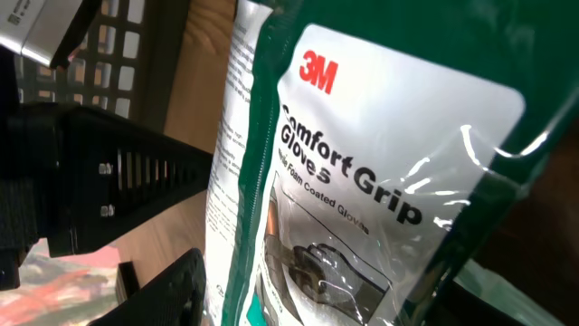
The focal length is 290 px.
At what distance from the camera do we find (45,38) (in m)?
0.117

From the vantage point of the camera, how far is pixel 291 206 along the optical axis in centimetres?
9.1

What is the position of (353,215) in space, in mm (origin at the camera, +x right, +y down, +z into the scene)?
(17, 14, 75)

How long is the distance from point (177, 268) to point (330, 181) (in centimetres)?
4.5

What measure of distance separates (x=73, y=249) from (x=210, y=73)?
18.9 cm

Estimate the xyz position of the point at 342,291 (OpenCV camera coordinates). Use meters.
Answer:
(0.015, 0.036, 0.080)

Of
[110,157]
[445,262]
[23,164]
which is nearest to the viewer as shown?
[445,262]

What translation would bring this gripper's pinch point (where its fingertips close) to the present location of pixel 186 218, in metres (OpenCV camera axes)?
(-0.108, 0.027, 0.221)

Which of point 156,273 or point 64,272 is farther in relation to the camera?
point 64,272

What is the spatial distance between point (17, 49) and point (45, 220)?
0.070 m

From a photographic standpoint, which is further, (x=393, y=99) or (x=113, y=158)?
(x=113, y=158)

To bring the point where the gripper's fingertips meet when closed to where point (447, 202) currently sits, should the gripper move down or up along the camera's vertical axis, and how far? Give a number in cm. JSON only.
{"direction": "up", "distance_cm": 2.6}

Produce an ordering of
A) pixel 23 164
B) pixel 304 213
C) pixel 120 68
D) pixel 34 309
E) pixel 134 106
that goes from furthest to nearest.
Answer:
pixel 34 309 > pixel 134 106 > pixel 120 68 > pixel 23 164 > pixel 304 213

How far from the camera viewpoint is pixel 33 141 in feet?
0.380

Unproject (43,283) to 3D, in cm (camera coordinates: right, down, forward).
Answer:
(-70.0, 35.2, 83.7)

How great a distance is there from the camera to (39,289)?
83.7 cm

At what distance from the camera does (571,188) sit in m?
0.086

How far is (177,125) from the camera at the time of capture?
1.115 feet

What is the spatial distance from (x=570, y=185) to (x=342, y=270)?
7.3 cm

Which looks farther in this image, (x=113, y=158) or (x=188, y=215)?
(x=188, y=215)

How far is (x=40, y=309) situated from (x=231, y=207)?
110.4cm

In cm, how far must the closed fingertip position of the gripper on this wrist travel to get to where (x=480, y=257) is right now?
7.0

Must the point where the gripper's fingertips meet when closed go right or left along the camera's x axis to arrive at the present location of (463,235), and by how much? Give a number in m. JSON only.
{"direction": "right", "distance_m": 0.036}

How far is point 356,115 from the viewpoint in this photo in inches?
2.82

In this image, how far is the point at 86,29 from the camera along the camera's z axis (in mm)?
134

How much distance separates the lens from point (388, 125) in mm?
67

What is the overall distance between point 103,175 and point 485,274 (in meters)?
0.162
